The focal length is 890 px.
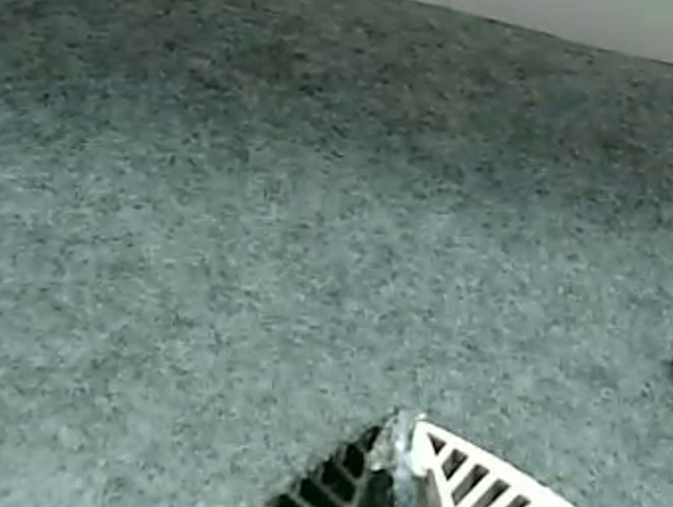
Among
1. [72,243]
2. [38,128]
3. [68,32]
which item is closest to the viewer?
[72,243]

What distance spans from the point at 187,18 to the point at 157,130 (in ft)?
0.171

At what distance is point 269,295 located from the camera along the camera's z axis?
222 mm

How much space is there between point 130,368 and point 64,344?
15 mm

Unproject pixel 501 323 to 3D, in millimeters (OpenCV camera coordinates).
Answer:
(43, 18, 229)

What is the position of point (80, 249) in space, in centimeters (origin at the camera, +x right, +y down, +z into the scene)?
(-5.9, -0.1, 22.1)

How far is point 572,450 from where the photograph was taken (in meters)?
0.206

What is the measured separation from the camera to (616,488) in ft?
0.659

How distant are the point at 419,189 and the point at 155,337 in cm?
8.9

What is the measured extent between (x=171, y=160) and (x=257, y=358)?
66 millimetres

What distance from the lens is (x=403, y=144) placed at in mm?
269

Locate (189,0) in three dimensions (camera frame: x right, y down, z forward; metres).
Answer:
(-0.045, -0.078, 0.295)

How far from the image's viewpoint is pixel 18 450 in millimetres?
184

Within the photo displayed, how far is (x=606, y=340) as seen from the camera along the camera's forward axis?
0.760ft

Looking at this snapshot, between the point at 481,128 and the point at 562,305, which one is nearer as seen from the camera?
the point at 562,305

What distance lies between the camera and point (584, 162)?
280 millimetres

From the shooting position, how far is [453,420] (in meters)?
0.206

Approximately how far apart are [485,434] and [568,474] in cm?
2.2

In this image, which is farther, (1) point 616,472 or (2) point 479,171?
(2) point 479,171

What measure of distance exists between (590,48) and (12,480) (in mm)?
242

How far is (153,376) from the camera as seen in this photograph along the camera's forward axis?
20.1cm

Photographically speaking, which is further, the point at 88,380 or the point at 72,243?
the point at 72,243

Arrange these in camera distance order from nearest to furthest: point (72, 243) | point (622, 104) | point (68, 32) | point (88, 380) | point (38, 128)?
point (88, 380)
point (72, 243)
point (38, 128)
point (68, 32)
point (622, 104)
